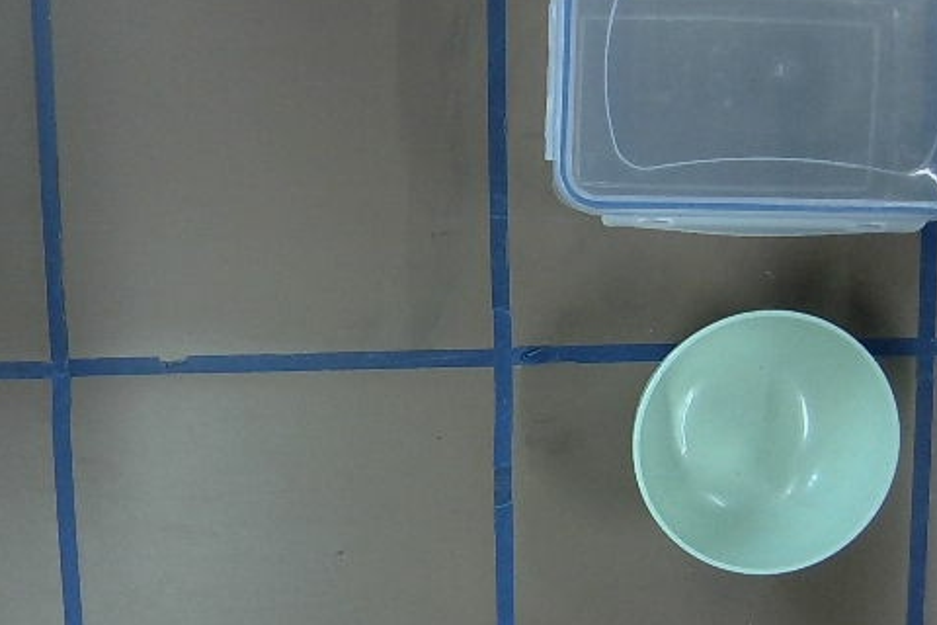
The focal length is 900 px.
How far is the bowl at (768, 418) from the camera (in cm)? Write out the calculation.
Physical size ≈ 13.5 cm
Opposite edges: (766, 311), (766, 573)
Apparent size = 573 - 311 = 262 px
Distance from the camera = focal length · physical size / apparent size = 900 · 13.5 / 262 = 46.4 cm
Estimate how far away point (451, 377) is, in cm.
50.4
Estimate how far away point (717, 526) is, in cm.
48.9
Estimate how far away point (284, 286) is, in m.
0.497
